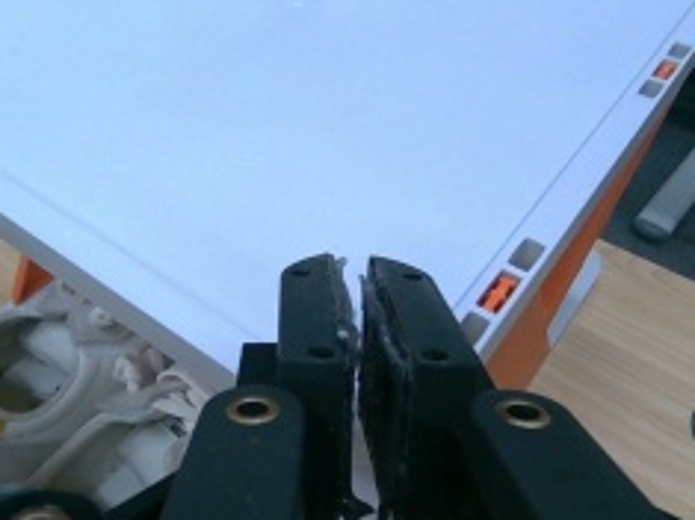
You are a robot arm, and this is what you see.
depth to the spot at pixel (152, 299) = 0.130m.
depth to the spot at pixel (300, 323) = 0.086m.
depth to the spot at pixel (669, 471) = 0.297m.
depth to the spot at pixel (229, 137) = 0.175m.
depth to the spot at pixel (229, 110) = 0.183m.
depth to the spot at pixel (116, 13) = 0.220m.
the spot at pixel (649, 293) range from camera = 0.369m.
